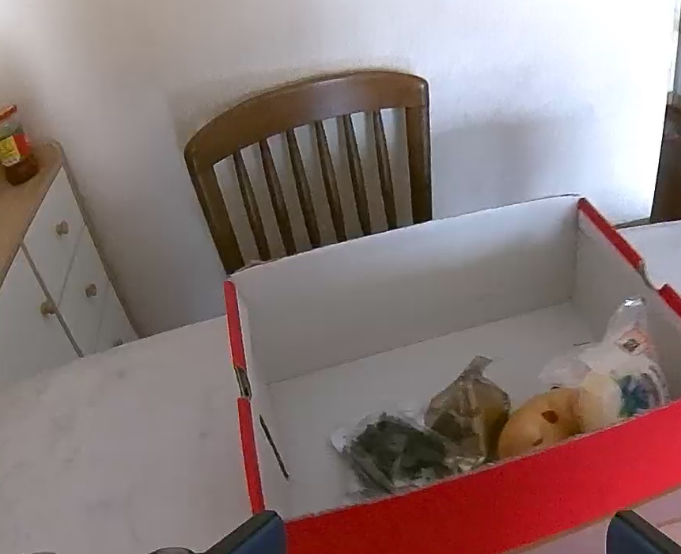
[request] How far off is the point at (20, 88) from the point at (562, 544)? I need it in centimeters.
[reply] Around 109.1 centimeters
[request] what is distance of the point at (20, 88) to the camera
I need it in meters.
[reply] Around 0.938 meters
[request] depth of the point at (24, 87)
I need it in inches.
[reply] Around 37.1 inches
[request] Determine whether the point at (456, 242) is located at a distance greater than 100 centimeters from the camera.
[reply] Nope
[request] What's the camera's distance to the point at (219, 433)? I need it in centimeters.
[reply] Around 44.2 centimeters
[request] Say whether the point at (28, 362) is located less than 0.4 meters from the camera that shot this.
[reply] Nope
